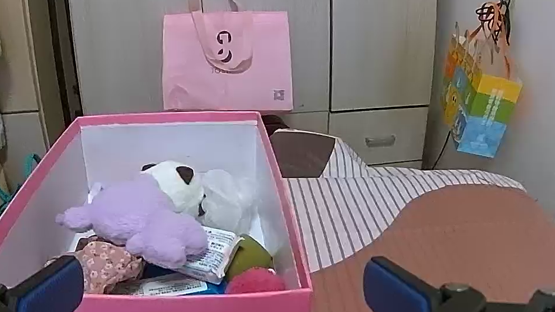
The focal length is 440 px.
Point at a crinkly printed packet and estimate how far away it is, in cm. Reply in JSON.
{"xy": [214, 257], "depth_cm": 33.8}
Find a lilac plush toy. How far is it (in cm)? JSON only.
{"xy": [144, 223], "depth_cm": 33.0}
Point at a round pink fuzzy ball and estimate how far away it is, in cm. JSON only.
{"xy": [253, 281], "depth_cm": 31.8}
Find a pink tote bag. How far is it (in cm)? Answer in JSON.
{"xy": [226, 60], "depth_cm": 104.0}
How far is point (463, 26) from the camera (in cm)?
103.6
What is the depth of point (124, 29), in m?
1.096
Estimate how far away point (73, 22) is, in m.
1.078
